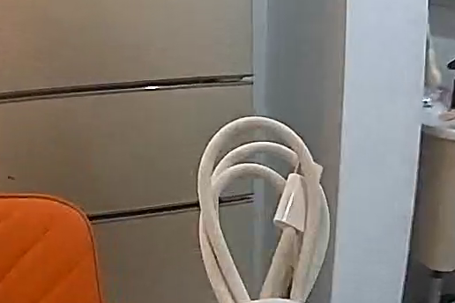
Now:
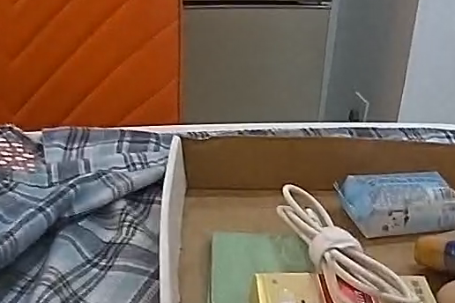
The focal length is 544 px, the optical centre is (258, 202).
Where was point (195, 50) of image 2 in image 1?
[125, 260]
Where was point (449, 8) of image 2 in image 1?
[370, 174]
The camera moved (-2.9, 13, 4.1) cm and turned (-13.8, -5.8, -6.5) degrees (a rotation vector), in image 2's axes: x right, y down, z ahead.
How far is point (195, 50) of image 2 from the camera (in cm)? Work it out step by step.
Match in image 1: (125, 260)
Lens distortion: too large to triangulate
Depth ≈ 102.1 cm
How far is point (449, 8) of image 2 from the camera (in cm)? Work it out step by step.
Match in image 1: (370, 174)
Lens distortion: too large to triangulate
Depth ≈ 118.2 cm
